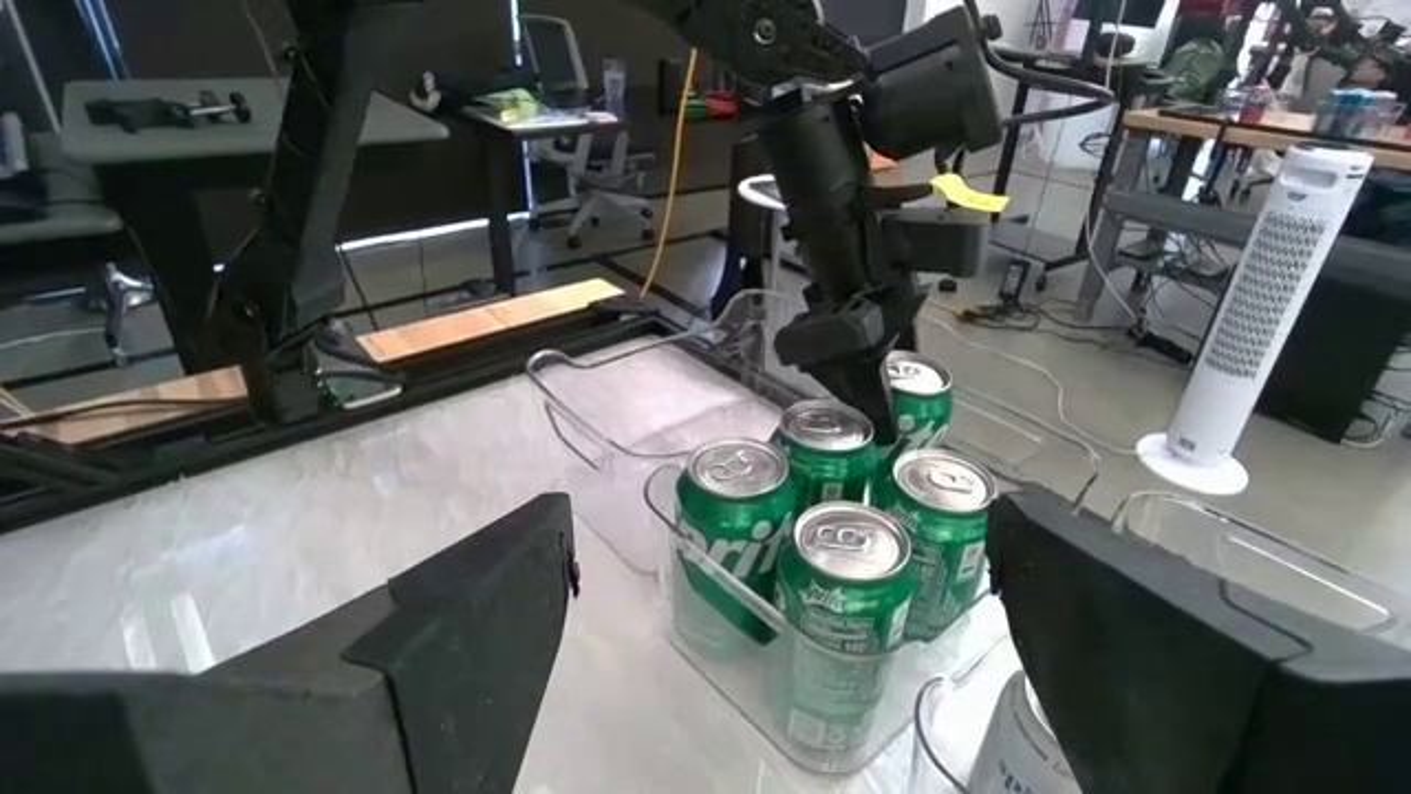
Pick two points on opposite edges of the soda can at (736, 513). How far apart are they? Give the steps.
Real size ~ 11.7 cm
Edge pixels: (731, 650), (739, 440)
Size in pixels = sqrt((739 - 731)**2 + (650 - 440)**2) = 210 px
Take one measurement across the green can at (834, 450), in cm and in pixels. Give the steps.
Real size ~ 4.9 cm
Edge pixels: (788, 456), (873, 446)
Size in pixels = sqrt((873 - 788)**2 + (456 - 446)**2) = 86 px
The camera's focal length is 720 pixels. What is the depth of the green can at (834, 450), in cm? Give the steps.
Depth = focal length * real size / size in pixels = 720 * 4.9 / 86 = 41.0 cm
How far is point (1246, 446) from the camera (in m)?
2.175
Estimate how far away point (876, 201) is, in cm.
42.4
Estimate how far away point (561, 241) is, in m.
3.531
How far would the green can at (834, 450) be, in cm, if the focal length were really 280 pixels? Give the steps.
Depth = focal length * real size / size in pixels = 280 * 4.9 / 86 = 16.0 cm
